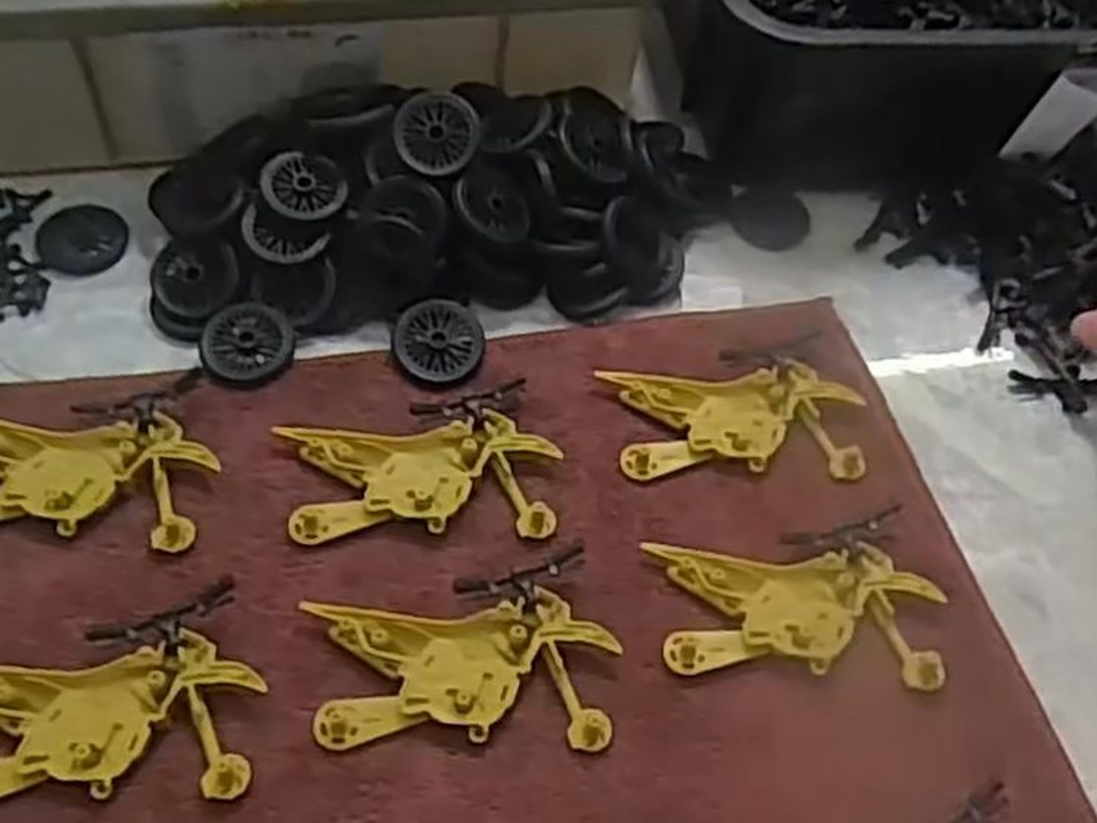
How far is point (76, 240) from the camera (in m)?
0.48
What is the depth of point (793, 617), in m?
0.39
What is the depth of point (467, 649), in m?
0.37
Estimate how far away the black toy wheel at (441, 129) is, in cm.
46.2
